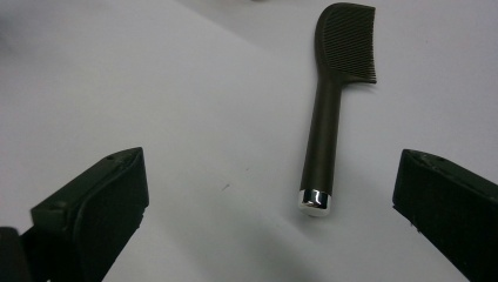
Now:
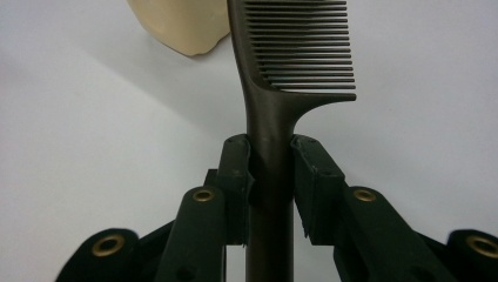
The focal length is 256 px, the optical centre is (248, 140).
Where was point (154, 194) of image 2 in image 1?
[219, 89]
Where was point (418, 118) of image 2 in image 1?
[451, 48]
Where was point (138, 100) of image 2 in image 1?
[204, 25]
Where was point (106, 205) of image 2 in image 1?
[177, 94]
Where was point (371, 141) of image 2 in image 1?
[409, 62]
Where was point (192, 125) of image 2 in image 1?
[251, 44]
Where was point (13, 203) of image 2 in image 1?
[98, 90]
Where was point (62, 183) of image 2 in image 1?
[139, 78]
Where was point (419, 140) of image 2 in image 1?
[452, 64]
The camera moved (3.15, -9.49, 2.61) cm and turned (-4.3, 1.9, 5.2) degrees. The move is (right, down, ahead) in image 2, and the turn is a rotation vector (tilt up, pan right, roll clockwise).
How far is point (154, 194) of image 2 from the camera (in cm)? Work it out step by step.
In image 1: (219, 89)
Lens distortion: small
Without the rotation = (219, 89) rotated by (4.3, -1.9, -5.2) degrees = (204, 72)
Parallax in y = 72 - 194 = -122 px
Pixels from centre = 72 - 140 = -68 px
Depth = (focal length * move down - pixels from centre * move ahead) / parallax = (256 * (-9.49) - (-68) * 2.61) / (-122) = (-2429.44 - (-177.48)) / (-122) = -2251.96 / (-122) = 18.5 cm
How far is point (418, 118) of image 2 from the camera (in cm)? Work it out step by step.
In image 1: (451, 48)
Lens distortion: small
Without the rotation = (451, 48) rotated by (4.3, -1.9, -5.2) degrees = (434, 10)
Parallax in y = 10 - 118 = -108 px
Pixels from centre = 10 - 140 = -130 px
Depth = (focal length * move down - pixels from centre * move ahead) / parallax = (256 * (-9.49) - (-130) * 2.61) / (-108) = (-2429.44 - (-339.3)) / (-108) = -2090.14 / (-108) = 19.4 cm
